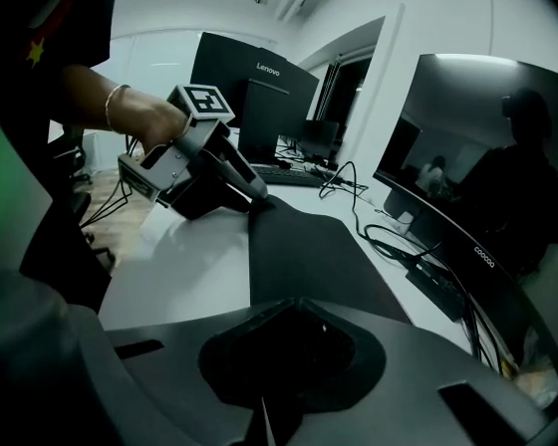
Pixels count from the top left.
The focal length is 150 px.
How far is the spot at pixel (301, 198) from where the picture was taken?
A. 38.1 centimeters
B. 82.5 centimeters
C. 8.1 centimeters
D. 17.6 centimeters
A
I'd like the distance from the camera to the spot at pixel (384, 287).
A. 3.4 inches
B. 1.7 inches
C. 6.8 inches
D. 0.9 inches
C
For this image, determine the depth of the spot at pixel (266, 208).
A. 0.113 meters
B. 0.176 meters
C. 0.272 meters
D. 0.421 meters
C
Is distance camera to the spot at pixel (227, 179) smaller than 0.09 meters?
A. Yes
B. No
B
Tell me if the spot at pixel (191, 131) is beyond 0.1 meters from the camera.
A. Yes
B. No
A
